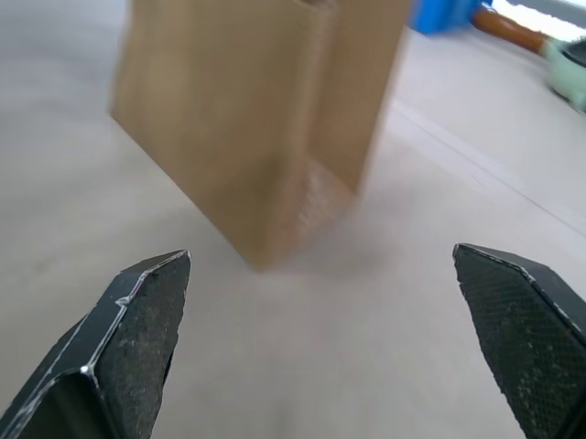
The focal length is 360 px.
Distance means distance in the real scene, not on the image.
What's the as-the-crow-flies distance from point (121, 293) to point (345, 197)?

192 millimetres.

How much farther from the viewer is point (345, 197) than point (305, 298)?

58 millimetres.

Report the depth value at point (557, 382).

63 millimetres.

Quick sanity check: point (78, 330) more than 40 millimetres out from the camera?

Yes.

